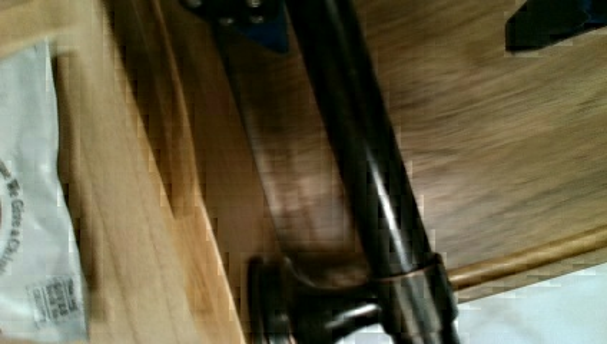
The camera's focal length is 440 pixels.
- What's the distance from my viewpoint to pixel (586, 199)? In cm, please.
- Estimated at 20.7 centimetres.
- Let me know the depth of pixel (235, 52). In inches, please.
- Close to 8.6 inches.
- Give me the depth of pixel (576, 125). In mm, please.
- Close to 207 millimetres.
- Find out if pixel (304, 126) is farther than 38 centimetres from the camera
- No
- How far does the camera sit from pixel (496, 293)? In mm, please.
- Approximately 212 millimetres.
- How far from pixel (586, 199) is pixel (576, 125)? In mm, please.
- Estimated: 35 millimetres.
